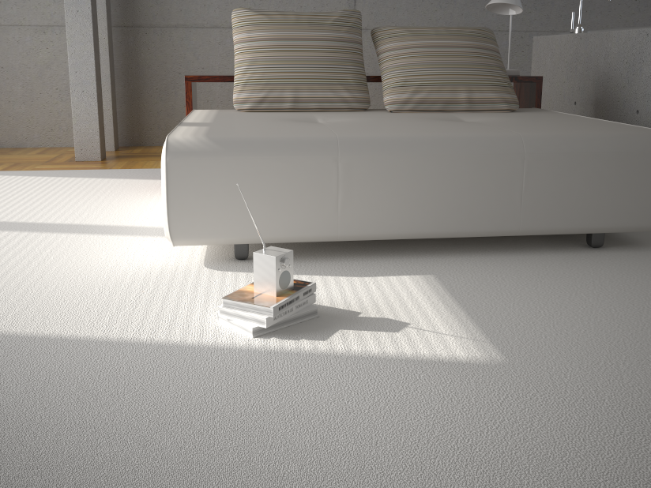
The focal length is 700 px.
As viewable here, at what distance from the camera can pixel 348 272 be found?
2752 millimetres

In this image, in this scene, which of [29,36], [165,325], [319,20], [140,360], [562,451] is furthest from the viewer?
[29,36]

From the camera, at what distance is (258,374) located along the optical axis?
1.88m

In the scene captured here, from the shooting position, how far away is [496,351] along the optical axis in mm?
2014

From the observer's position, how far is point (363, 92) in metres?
3.99

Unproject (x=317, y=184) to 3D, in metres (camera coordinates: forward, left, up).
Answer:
(2.77, 0.03, 0.24)

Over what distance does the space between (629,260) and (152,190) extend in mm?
2829

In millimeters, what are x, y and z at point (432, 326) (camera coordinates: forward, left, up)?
(2204, -336, -258)

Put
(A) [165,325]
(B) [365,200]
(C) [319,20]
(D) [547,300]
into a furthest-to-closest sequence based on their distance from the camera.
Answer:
(C) [319,20], (B) [365,200], (D) [547,300], (A) [165,325]

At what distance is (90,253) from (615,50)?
3.53 meters

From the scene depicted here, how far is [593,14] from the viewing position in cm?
669

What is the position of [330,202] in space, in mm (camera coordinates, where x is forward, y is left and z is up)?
(2798, -21, 167)

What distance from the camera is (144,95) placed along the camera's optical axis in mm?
6440

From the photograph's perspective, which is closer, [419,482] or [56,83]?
[419,482]

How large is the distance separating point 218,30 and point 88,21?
134 centimetres

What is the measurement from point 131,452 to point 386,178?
1594 mm

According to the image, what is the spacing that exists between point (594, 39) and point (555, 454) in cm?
402

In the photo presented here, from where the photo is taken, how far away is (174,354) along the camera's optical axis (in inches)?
79.1

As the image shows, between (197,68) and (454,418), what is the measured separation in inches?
213

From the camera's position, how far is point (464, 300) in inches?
95.7

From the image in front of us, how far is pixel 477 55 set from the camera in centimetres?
404

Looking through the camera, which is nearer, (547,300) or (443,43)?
(547,300)

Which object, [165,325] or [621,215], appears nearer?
[165,325]
